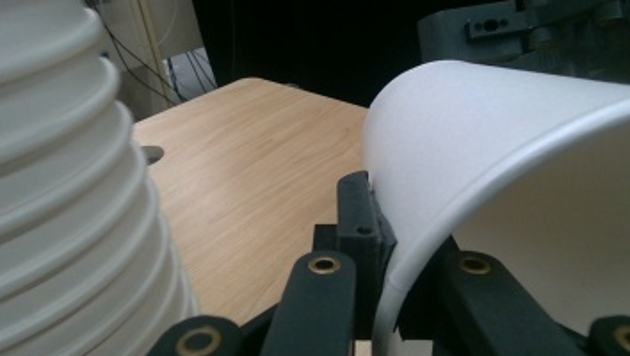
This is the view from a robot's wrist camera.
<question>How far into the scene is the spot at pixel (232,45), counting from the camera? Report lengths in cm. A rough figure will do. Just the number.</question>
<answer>146</answer>
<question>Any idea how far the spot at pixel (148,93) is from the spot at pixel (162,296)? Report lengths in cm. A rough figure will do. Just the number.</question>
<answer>176</answer>
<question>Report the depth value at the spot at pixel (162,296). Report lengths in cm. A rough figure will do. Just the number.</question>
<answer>13</answer>
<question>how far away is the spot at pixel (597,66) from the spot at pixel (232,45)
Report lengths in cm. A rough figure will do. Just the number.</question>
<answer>145</answer>
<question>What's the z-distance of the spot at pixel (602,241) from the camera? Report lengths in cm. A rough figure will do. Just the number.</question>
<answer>13</answer>
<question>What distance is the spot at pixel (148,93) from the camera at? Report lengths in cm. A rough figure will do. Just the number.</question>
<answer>171</answer>
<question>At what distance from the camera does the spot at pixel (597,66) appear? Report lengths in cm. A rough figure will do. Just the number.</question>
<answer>15</answer>
